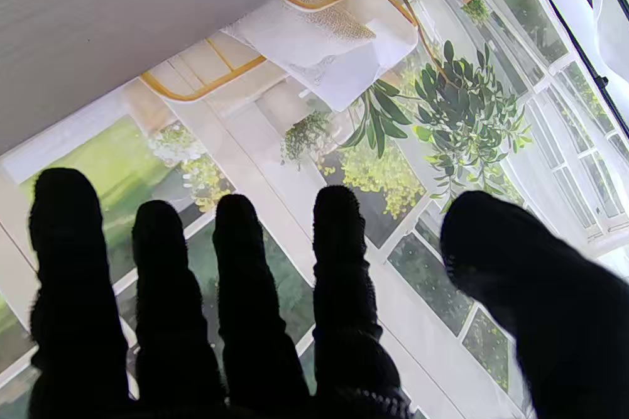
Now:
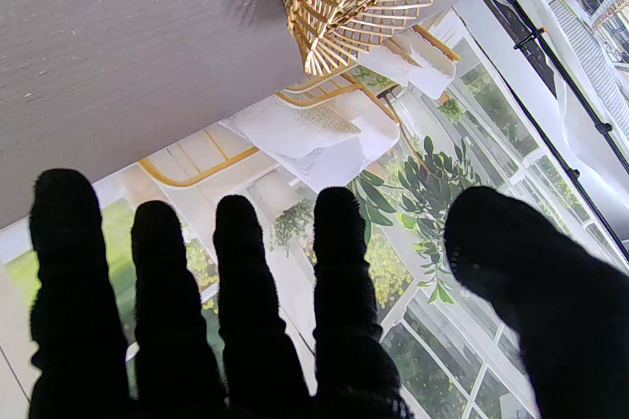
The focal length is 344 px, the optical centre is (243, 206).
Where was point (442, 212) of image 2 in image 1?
[459, 123]
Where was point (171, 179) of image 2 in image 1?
[175, 93]
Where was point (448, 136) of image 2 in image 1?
[471, 40]
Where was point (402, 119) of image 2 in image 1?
[421, 21]
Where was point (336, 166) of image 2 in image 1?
[348, 75]
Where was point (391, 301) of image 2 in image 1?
[403, 212]
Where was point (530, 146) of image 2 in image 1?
[558, 52]
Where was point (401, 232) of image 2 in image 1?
[416, 145]
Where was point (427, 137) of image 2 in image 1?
[448, 42]
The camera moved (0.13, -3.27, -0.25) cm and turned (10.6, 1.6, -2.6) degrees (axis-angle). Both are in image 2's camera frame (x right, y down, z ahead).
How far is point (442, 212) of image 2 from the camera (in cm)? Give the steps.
In image 1: (459, 123)
Lens distortion: small
Without the rotation = (459, 123) rotated by (-10.6, -1.6, 2.6) degrees = (443, 198)
Disparity in y = 198 - 212 = -14 px
Pixels from centre = 198 - 206 = -8 px
Depth = (focal length * move down - pixels from centre * move ahead) / disparity = (344 * (-3.27) - (-8) * (-0.25)) / (-14) = (-1124.88 - 2) / (-14) = -1126.88 / (-14) = 80.5 cm
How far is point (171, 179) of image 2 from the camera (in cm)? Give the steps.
In image 1: (175, 93)
Lens distortion: small
Without the rotation = (175, 93) rotated by (-10.6, -1.6, 2.6) degrees = (172, 157)
Disparity in y = 157 - 179 = -22 px
Pixels from centre = 157 - 206 = -49 px
Depth = (focal length * move down - pixels from centre * move ahead) / disparity = (344 * (-3.27) - (-49) * (-0.25)) / (-22) = (-1124.88 - 12.25) / (-22) = -1137.13 / (-22) = 51.7 cm
